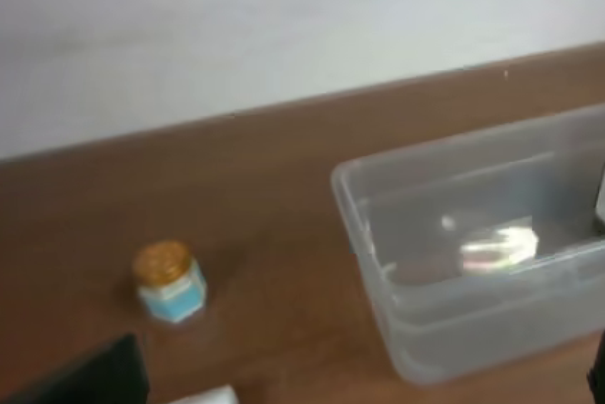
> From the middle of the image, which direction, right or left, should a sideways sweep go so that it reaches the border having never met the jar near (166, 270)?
right
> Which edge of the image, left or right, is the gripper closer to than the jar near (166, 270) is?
right
